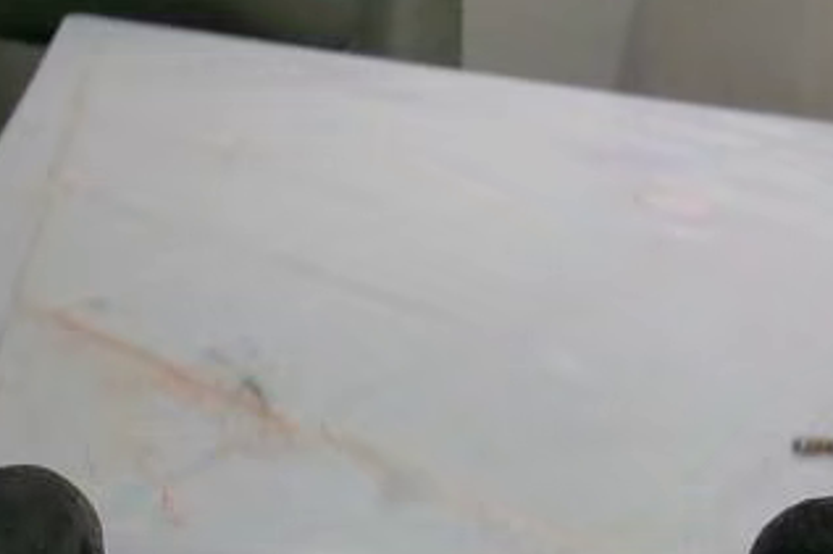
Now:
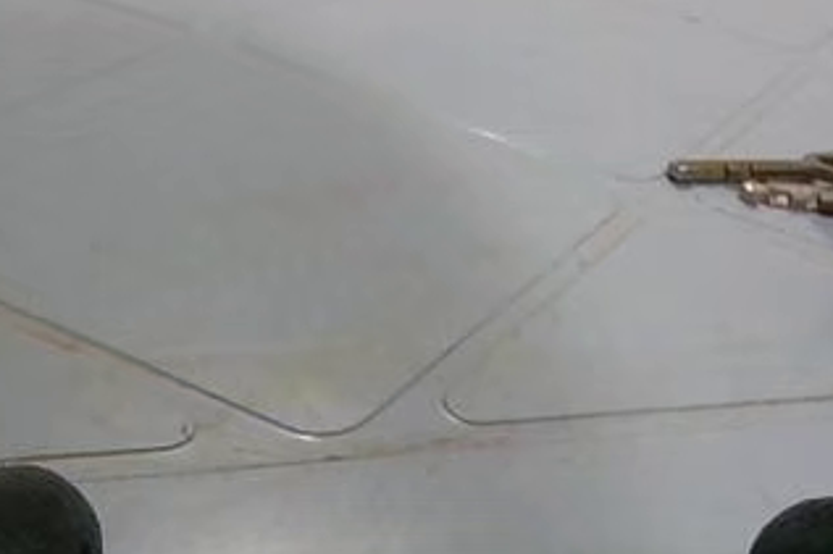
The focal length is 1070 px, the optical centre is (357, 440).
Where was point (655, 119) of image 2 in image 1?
[783, 408]
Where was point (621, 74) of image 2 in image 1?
[757, 378]
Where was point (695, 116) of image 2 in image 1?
[808, 408]
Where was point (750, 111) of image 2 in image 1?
out of view
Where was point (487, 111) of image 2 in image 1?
[676, 397]
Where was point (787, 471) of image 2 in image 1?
out of view
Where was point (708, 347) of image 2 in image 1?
hidden
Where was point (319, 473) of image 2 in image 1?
out of view
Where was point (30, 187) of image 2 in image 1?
[427, 424]
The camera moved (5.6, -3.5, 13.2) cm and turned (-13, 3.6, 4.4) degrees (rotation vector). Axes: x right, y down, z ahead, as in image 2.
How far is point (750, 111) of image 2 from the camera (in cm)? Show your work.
Match in image 1: out of view, so can't triangulate
Depth by eye ≈ 25.0 cm
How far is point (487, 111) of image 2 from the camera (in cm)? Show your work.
Match in image 1: (676, 397)
Lens distortion: small
Without the rotation = (676, 397) rotated by (13, -3.6, -4.4) degrees = (601, 128)
Parallax in x = 601 − 487 = 114 px
Pixels from centre = 601 − 357 = 244 px
Depth = (focal length × move right − pixels from centre × move ahead) / parallax = (1070 × 5.6 − 244 × 13.2) / 114 = (5992 − 3220.8) / 114 = 2771.2 / 114 = 24.3 cm
